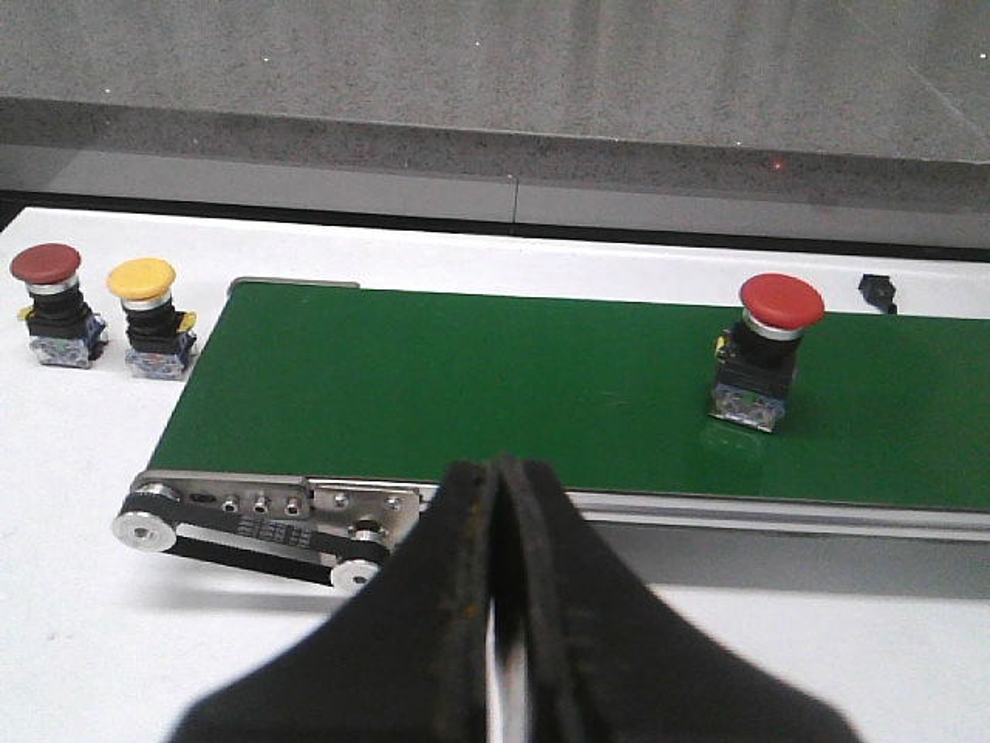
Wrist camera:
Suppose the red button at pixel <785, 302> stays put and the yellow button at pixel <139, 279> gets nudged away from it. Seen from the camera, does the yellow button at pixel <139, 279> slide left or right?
left
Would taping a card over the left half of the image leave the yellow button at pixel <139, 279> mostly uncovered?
no
